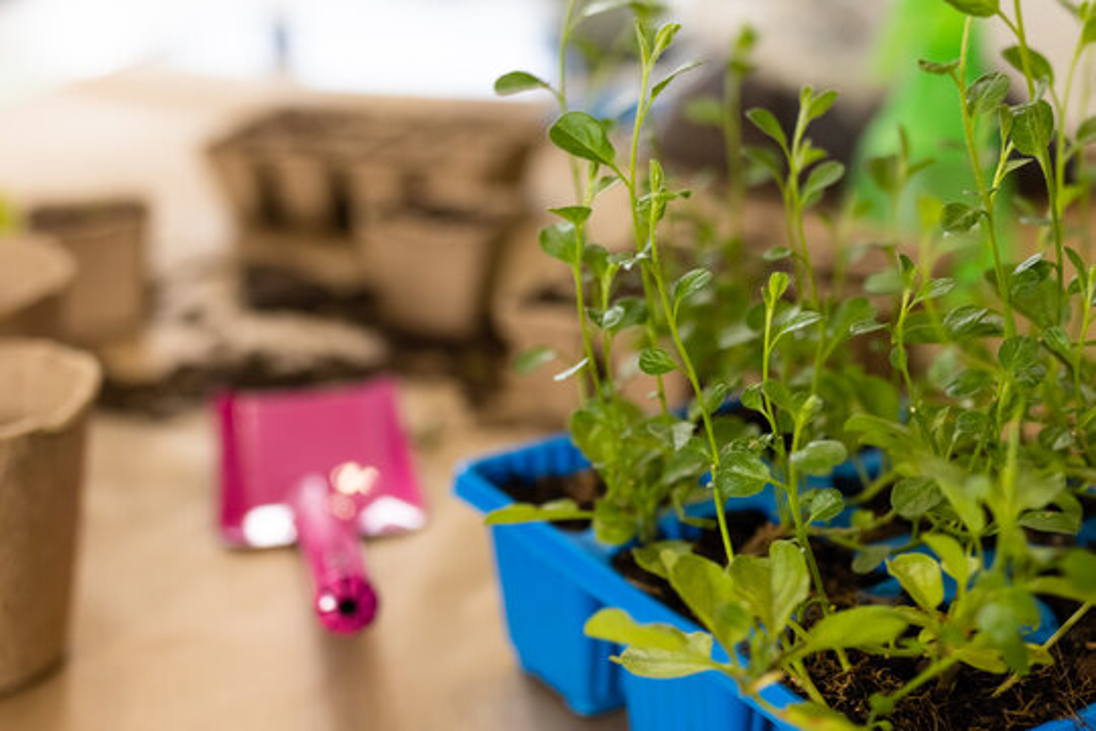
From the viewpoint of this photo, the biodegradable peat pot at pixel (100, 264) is 93.5 cm away.
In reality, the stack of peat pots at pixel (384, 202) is 17.1 cm wide.
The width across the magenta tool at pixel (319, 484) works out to 8.5 cm.
